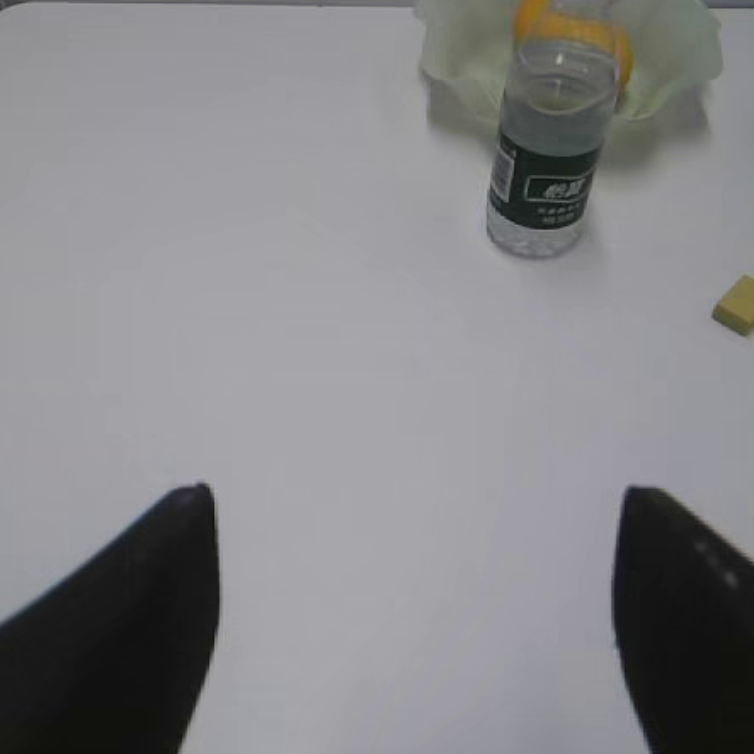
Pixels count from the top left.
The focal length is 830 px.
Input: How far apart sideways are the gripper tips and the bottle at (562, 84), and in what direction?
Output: Right by 0.080 m.
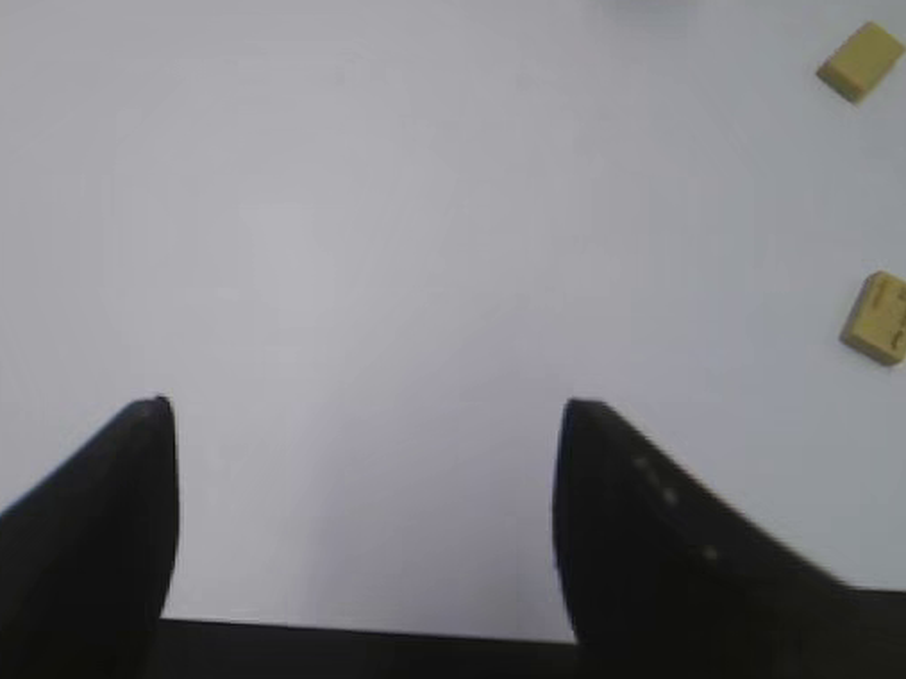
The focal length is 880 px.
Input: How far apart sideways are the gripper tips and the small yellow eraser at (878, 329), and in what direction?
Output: Right by 0.209 m.
